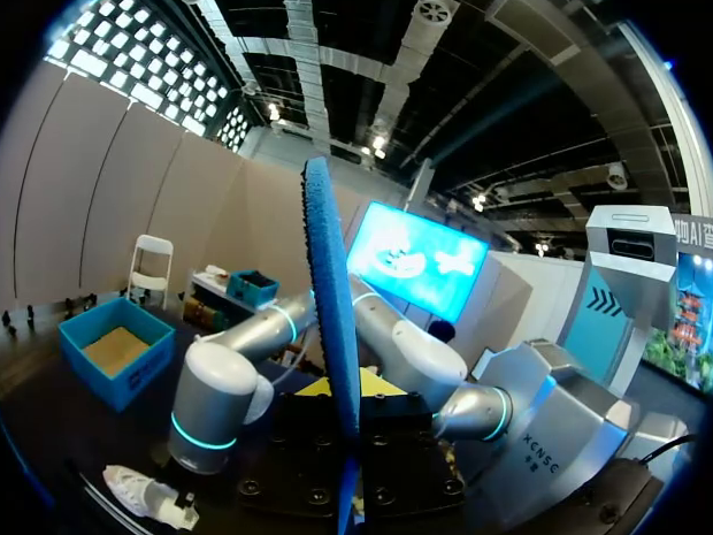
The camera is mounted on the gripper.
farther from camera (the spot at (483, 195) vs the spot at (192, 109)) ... spot at (483, 195)
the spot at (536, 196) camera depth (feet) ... 17
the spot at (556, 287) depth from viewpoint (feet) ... 7
